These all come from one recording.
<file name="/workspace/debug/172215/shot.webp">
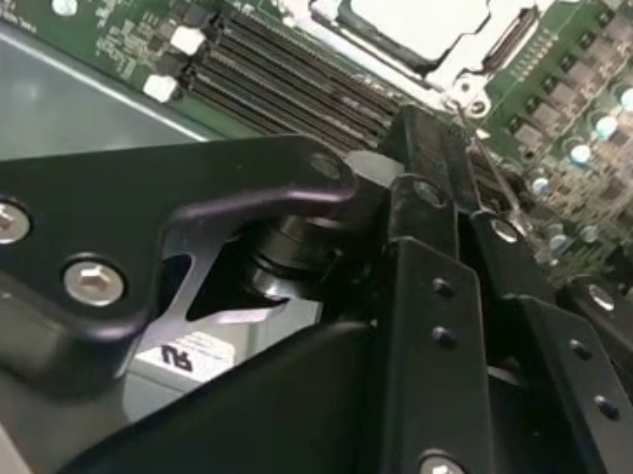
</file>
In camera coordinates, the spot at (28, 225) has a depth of 78 mm.
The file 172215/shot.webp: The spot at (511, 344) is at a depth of 101 mm.
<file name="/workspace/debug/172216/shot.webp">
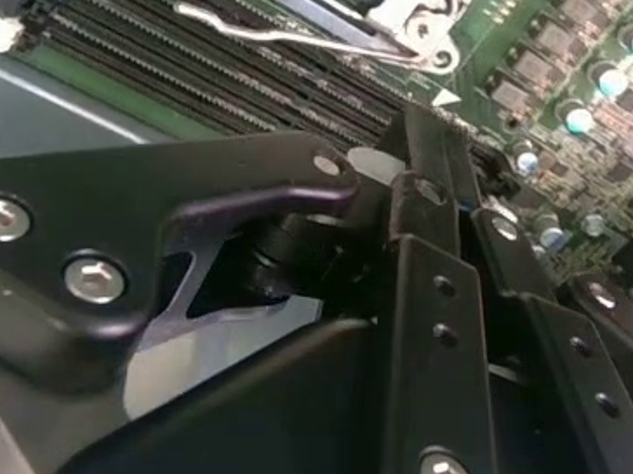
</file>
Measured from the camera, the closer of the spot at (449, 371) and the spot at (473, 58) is the spot at (449, 371).
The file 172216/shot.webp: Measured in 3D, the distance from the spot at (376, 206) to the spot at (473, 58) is 97 mm.
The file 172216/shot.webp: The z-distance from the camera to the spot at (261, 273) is 112 mm.
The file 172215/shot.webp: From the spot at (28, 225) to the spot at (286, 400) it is 34 mm.
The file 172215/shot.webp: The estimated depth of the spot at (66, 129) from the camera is 247 mm.
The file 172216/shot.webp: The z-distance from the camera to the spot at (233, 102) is 203 mm.
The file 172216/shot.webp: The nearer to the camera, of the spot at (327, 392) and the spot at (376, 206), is the spot at (327, 392).
